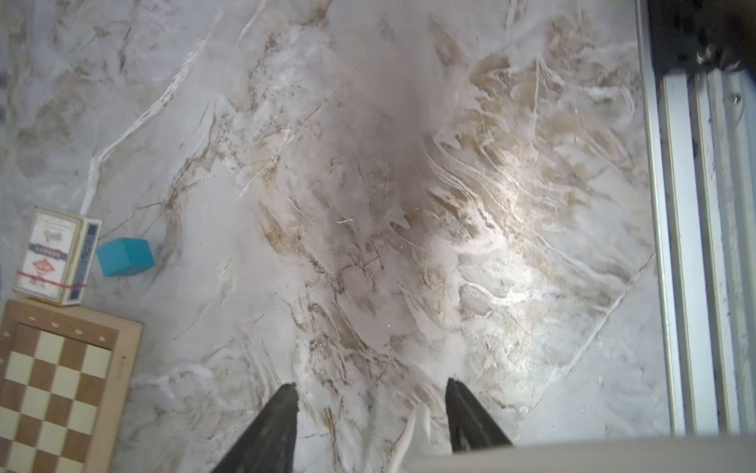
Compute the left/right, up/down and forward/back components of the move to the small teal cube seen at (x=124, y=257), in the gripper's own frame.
left: 24.5 centimeters; down: 3.8 centimeters; forward: 16.6 centimeters
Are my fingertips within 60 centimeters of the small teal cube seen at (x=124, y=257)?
yep
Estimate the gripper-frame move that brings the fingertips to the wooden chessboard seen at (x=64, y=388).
left: 29.7 centimeters; down: 14.0 centimeters; forward: 10.7 centimeters
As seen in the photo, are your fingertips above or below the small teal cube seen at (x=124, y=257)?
below
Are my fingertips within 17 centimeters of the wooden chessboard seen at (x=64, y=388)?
nope
